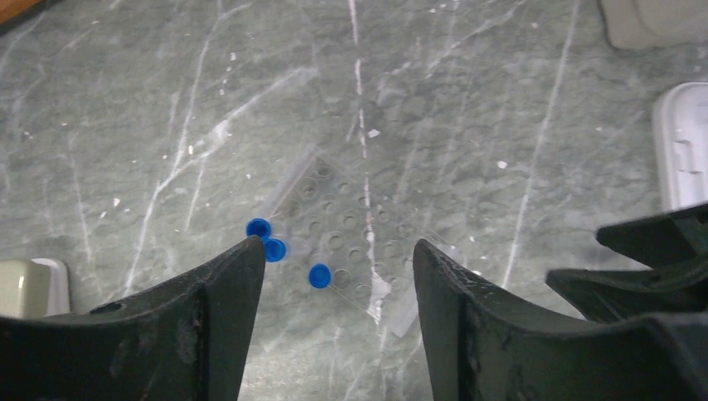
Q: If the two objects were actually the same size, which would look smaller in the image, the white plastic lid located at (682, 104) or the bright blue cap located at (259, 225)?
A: the white plastic lid
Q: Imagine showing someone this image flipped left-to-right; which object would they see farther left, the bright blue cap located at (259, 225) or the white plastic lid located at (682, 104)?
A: the white plastic lid
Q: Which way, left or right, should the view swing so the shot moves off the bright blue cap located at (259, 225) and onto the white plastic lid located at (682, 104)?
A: right
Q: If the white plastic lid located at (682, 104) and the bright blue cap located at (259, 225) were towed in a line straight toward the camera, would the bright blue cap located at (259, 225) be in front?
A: yes
